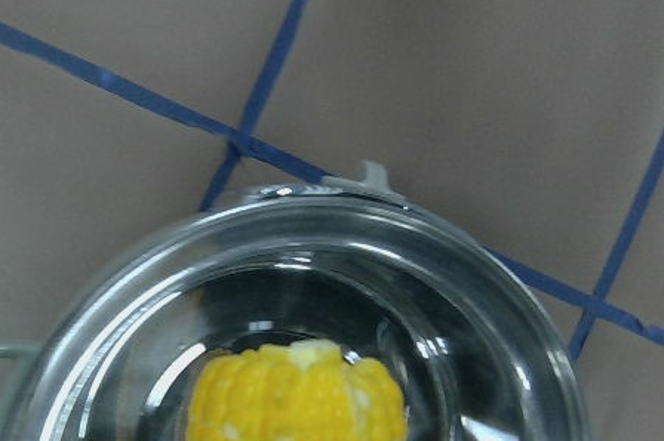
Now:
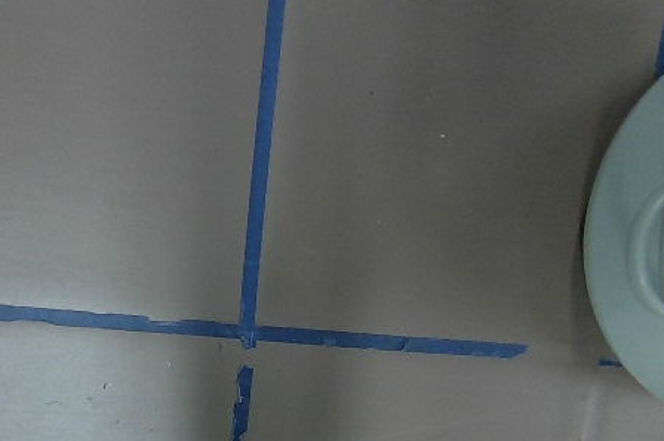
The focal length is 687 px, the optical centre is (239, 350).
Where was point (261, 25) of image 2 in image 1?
out of view
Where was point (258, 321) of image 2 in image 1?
out of view
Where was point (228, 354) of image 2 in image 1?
out of view
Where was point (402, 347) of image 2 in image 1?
out of view
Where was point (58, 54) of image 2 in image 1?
out of view
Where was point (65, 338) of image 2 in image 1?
out of view
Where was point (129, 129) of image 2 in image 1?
out of view
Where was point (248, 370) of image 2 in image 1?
out of view
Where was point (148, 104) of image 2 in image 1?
out of view
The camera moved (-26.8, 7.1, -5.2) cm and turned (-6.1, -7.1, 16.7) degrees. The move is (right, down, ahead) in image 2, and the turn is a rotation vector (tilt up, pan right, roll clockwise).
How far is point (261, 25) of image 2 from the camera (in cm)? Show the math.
Match in image 1: out of view, so can't triangulate
Depth ≈ 40.2 cm
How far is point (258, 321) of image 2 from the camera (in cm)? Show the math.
Match in image 1: out of view, so can't triangulate
Depth ≈ 43.4 cm
